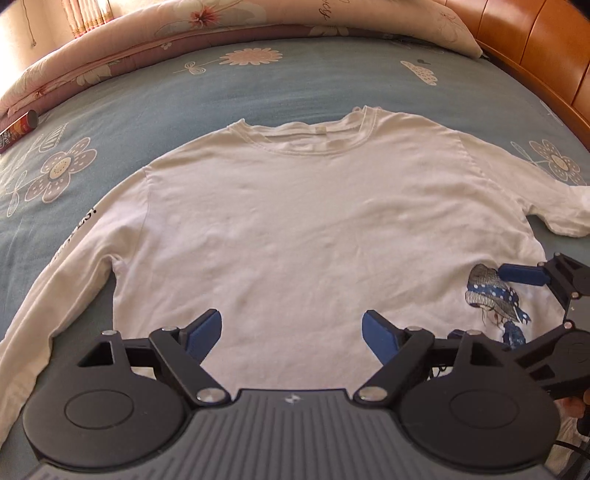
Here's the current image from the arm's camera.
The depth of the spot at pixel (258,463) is 4.0 centimetres.
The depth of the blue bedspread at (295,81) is 43.0 centimetres.
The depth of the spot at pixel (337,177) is 29.1 centimetres.
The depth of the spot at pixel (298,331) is 20.3 centimetres.
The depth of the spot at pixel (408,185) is 28.1 centimetres.
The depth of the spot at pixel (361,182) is 28.6 centimetres.
